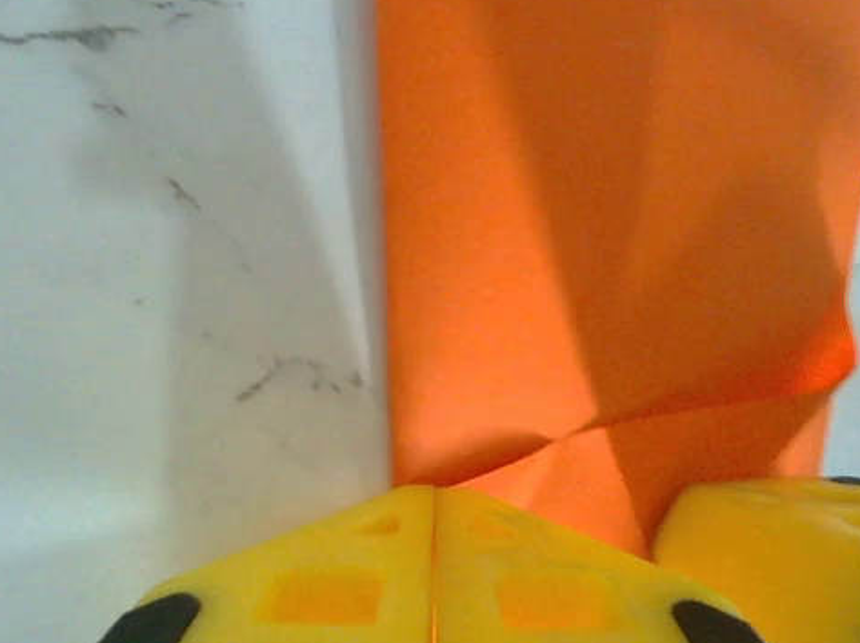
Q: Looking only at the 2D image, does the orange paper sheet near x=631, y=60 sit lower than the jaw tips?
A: no
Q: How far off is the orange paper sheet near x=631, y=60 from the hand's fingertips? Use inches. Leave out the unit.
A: 2.7
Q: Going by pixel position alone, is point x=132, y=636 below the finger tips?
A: yes
